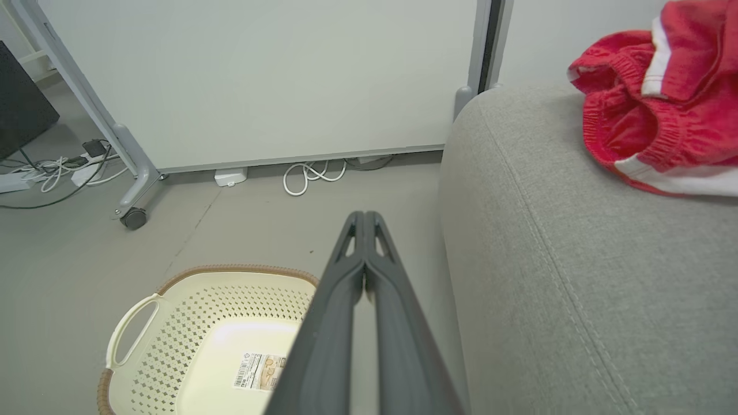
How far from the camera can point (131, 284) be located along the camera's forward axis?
25.67 inches

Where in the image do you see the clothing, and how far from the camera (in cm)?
(652,104), 21.1 cm

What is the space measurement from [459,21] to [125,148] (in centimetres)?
95.9

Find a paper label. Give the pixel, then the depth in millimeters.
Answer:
(259, 372), 473 millimeters

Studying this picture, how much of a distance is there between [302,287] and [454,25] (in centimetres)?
61.5

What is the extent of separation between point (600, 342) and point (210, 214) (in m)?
0.877

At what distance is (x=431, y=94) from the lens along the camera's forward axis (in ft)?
2.312

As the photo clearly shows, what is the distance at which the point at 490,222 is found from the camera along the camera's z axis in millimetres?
288

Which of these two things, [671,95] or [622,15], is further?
[622,15]

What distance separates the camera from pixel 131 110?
739 millimetres

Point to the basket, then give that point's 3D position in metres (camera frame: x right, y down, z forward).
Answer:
(230, 269), at (-0.225, 0.106, 0.462)

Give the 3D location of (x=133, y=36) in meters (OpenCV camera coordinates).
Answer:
(-0.532, -0.384, 0.614)

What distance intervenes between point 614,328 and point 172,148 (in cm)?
100.8

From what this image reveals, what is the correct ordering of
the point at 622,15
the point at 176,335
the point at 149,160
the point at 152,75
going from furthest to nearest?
the point at 149,160 → the point at 152,75 → the point at 622,15 → the point at 176,335

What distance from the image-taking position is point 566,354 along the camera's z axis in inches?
6.92

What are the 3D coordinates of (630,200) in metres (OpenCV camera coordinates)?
(0.206, -0.003, 0.213)

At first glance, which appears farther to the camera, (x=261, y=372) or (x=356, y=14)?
(x=356, y=14)

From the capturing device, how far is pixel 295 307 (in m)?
0.497

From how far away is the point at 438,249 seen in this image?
0.637m

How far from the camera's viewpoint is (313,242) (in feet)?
2.269
